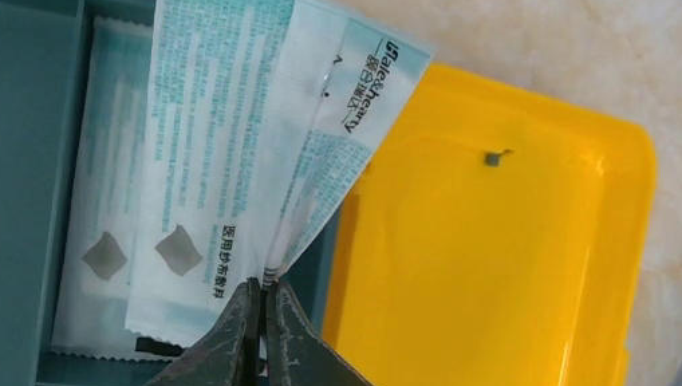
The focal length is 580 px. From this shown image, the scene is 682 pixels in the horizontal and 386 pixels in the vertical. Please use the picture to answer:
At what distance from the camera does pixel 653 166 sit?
0.875ft

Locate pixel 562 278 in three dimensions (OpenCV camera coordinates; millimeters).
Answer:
(100, 39, 275)

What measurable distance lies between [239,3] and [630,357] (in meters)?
0.355

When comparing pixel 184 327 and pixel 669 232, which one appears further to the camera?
pixel 669 232

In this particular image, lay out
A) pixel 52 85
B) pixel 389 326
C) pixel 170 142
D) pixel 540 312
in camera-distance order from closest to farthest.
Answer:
pixel 170 142 → pixel 52 85 → pixel 389 326 → pixel 540 312

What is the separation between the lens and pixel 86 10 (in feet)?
0.492

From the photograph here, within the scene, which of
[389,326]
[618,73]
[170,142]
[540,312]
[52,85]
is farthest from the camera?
[618,73]

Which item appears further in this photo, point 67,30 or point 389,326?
point 389,326

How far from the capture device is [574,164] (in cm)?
26.9

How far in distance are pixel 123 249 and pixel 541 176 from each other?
180 millimetres

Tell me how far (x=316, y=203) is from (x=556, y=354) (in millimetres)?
186

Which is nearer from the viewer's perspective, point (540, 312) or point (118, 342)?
point (118, 342)

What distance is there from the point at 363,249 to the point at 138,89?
0.100 meters

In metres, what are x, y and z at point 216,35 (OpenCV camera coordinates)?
(-0.028, -0.036, 0.130)

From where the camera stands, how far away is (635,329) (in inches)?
14.93

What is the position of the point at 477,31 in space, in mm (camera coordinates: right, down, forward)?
(73, -87, 326)

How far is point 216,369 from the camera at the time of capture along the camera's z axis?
0.284ft

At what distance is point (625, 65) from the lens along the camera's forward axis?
0.361m

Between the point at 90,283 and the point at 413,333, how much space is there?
0.135 m

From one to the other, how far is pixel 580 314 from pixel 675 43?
195mm

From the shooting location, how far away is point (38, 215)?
0.537ft

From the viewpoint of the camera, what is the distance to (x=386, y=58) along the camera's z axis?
13.6 centimetres

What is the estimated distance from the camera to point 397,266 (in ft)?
0.768
